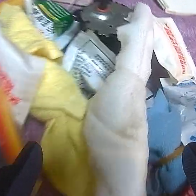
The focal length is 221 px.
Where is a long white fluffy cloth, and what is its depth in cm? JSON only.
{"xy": [119, 124], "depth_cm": 13.2}
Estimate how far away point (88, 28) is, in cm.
18.5
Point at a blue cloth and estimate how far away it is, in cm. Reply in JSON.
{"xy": [162, 124], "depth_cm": 16.0}
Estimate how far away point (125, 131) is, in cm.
13.2
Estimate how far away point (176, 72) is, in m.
0.197
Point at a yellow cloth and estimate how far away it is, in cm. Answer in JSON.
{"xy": [58, 102], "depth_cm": 15.5}
